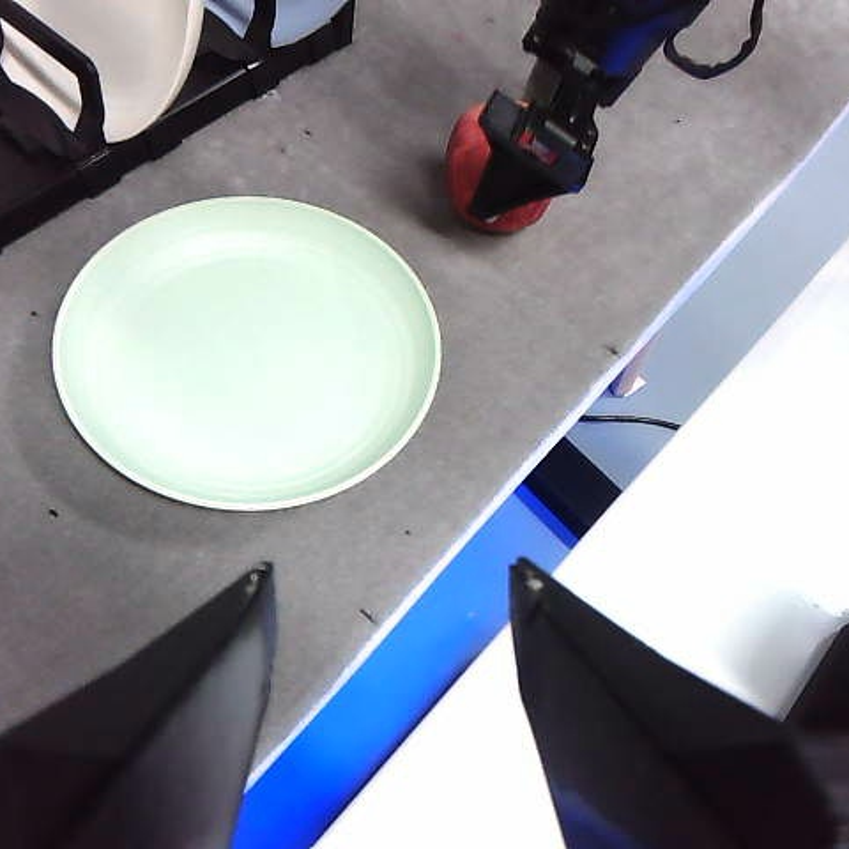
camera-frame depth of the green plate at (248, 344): 17.4 inches.
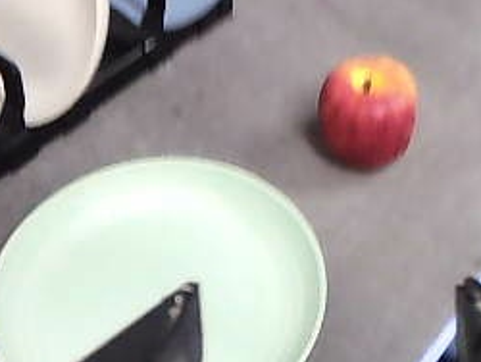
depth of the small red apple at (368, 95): 23.5 inches.
